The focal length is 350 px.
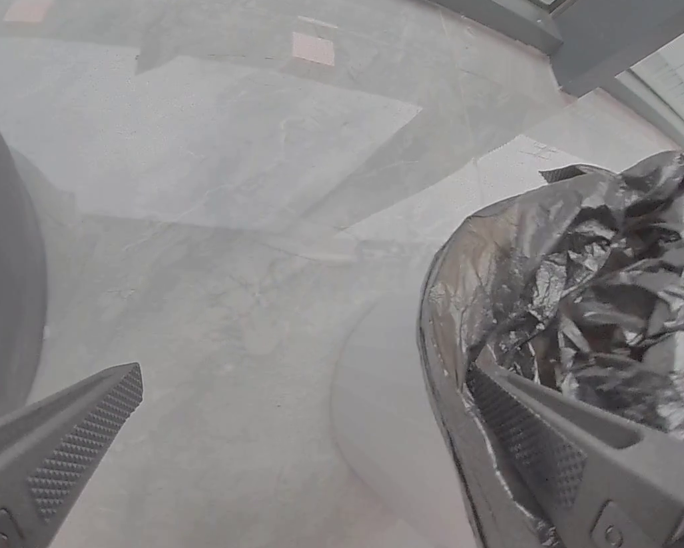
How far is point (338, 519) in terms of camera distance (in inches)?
10.66

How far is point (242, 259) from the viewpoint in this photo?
0.26m

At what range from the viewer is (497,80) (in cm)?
40.6

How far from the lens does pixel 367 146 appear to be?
312mm

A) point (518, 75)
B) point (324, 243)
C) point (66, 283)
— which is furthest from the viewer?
point (518, 75)

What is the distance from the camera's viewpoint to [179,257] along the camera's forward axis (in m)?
0.24

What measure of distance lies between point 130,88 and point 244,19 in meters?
0.14

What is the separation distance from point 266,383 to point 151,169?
18.8 centimetres

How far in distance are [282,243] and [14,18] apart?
339mm

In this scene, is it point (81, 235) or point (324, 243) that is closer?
point (81, 235)

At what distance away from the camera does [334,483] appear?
0.27m

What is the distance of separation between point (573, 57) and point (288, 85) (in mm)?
518

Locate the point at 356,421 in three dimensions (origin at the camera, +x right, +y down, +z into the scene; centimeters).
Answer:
(1.3, 12.1, 28.2)

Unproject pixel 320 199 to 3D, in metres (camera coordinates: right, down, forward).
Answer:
(-0.018, -0.063, 0.291)

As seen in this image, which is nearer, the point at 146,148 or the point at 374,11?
the point at 146,148

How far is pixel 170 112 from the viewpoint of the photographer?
0.24 metres

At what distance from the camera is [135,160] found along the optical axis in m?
0.23

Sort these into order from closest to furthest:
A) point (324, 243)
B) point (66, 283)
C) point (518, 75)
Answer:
point (66, 283) < point (324, 243) < point (518, 75)

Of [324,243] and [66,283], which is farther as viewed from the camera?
[324,243]

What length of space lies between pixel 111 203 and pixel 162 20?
0.615 ft

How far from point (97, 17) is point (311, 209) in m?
0.28

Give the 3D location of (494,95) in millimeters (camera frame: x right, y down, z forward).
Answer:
(206, -223, 395)

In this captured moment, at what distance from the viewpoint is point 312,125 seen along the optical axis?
294 millimetres
